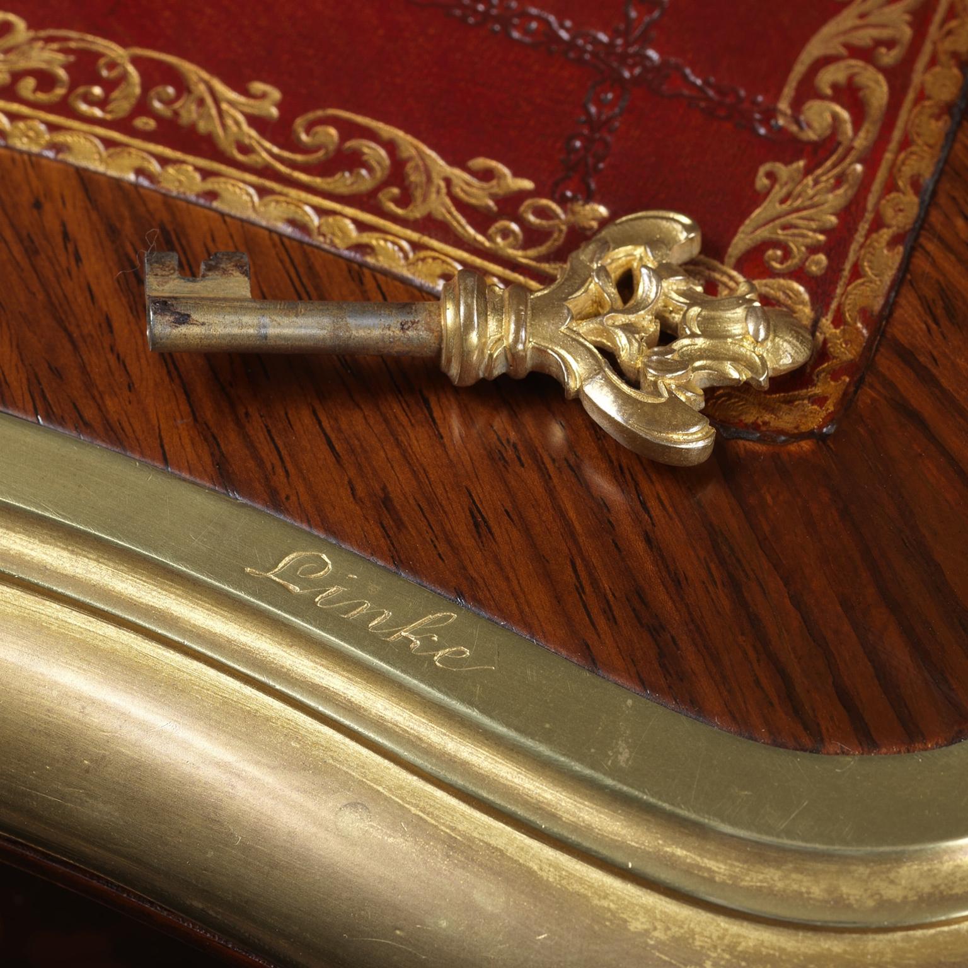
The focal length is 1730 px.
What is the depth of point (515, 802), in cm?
15.4
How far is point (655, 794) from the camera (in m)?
0.154
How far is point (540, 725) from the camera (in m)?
0.157
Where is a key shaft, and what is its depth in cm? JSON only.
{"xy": [527, 328], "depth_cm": 17.8}
